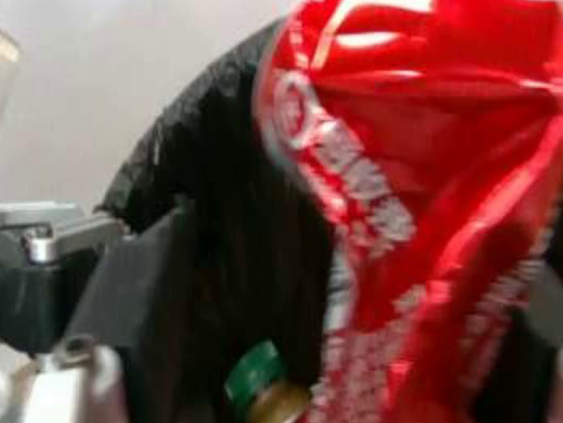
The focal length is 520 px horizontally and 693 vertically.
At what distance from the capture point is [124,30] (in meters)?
0.48

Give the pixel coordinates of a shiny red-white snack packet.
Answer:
(423, 178)

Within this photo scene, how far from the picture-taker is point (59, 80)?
1.554 ft

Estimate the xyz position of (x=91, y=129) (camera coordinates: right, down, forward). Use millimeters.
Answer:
(-187, -61, 511)

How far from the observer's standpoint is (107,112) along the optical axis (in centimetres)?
51.2

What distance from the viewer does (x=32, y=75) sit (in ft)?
1.51

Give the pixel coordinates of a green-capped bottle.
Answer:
[258, 388]

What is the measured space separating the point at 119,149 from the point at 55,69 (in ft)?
0.30

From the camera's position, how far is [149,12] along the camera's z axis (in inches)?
19.17

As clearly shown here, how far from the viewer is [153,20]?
49.4cm

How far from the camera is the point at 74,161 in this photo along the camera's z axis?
20.34 inches

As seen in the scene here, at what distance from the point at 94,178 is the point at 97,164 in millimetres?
12

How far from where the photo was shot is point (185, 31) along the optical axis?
514mm

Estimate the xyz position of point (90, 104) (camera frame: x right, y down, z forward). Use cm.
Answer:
(-18.3, -7.7, 49.9)
